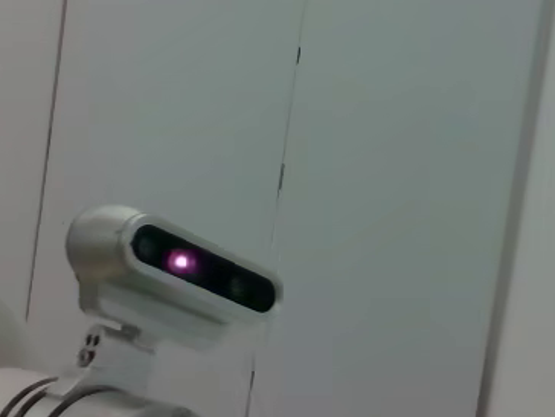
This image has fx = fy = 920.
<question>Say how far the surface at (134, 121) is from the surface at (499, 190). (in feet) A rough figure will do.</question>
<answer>Best guess: 2 feet.</answer>
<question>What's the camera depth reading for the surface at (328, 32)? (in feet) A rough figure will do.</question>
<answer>It's about 4 feet away.</answer>
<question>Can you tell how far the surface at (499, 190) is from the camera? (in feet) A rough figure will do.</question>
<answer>Roughly 5 feet from the viewpoint.</answer>
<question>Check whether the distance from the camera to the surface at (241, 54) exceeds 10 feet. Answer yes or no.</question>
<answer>no</answer>
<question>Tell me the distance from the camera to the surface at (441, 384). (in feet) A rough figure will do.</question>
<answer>It's 5 feet away.</answer>
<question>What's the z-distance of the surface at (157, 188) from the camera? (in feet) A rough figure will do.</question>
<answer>It's roughly 5 feet from the lens.</answer>
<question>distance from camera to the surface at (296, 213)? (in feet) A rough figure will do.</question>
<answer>Maybe 5 feet.</answer>
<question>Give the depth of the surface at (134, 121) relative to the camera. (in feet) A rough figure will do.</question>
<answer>About 5 feet from the camera.</answer>
